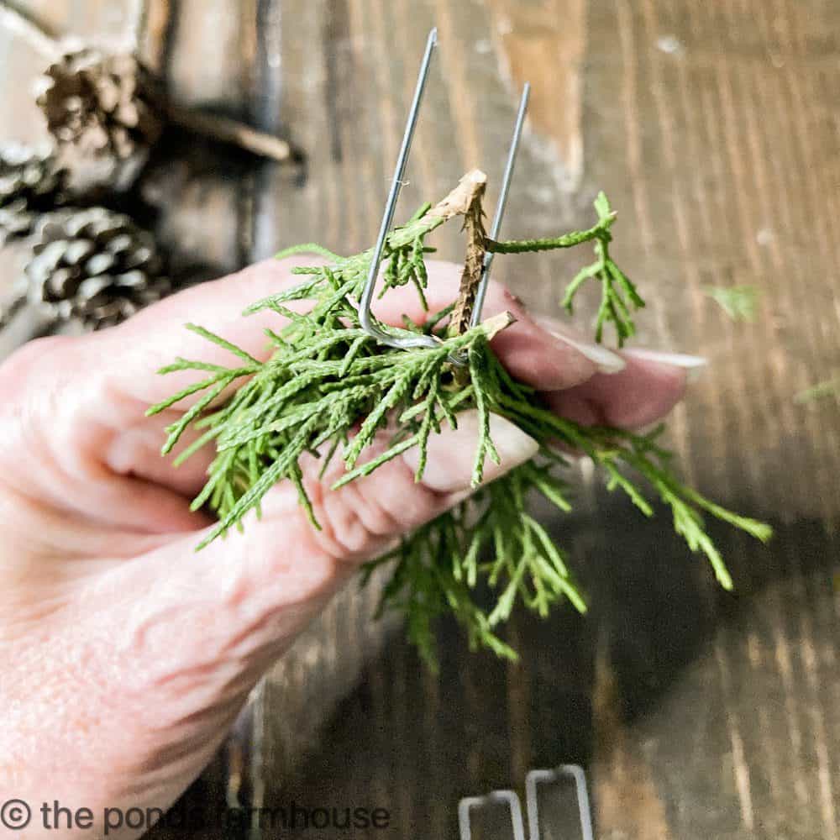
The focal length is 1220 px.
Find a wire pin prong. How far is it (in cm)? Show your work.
Pixel: (389, 217)
Edges: (379, 341), (434, 28)
Apparent span = √((434 − 379)² + (341 − 28)²) = 318 px
True span ≈ 4.3 cm
Distance = focal length × true span / apparent span = 1220 × 4.3 / 318 = 16.5 cm
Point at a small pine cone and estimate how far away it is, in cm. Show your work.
Pixel: (93, 267)
Edges: (33, 255), (170, 284)
Apparent span = √((170 − 33)² + (284 − 255)²) = 140 px
True span ≈ 3.1 cm
Distance = focal length × true span / apparent span = 1220 × 3.1 / 140 = 27.0 cm
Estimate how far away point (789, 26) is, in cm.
30.9
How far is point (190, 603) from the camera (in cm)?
21.4
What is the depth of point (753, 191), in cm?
29.4
